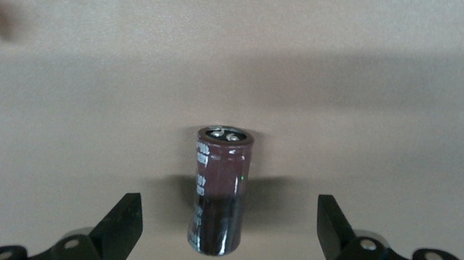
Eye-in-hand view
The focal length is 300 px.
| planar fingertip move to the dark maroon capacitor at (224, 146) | 0.001 meters to the left, 0.041 meters up |
